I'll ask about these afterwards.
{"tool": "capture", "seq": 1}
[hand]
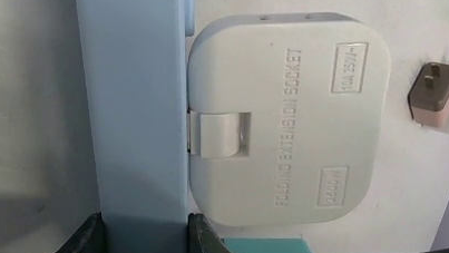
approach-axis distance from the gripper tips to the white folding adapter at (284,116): 1.0 cm
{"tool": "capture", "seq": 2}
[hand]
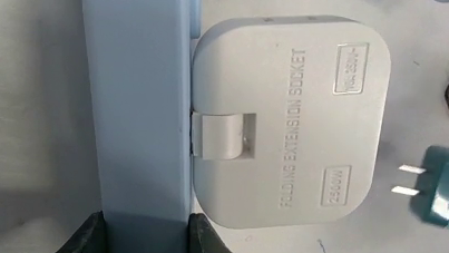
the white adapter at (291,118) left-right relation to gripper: right
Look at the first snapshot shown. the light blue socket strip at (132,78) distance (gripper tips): 5.4 cm
